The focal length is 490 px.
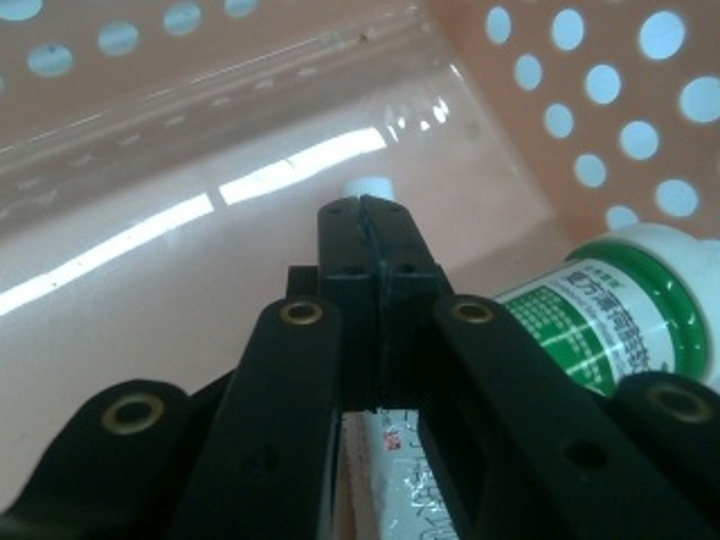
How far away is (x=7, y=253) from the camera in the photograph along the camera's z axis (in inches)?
4.30

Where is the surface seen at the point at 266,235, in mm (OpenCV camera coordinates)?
(-24, -9, 124)

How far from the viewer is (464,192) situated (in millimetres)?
139

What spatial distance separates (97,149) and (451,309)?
9.6 centimetres

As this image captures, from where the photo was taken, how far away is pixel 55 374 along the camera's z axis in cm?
10.7

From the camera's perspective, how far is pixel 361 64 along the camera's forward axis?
0.458 feet

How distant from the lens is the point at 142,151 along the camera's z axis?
0.121m

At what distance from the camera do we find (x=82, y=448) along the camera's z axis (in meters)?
0.053

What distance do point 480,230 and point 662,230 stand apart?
4.3 centimetres

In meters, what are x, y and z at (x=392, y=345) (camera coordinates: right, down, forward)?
(0.005, 0.013, 0.083)

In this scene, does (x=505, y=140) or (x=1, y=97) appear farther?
(x=505, y=140)

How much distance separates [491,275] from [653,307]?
1.84 inches

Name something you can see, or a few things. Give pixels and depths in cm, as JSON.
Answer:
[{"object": "tube", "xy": [392, 478], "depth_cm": 10.3}]

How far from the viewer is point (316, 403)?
0.191ft

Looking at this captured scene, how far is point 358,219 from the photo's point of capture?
0.102 m

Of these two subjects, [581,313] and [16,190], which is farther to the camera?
[16,190]

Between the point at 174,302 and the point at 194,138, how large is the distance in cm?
4.3

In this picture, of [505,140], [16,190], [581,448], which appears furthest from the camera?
[505,140]
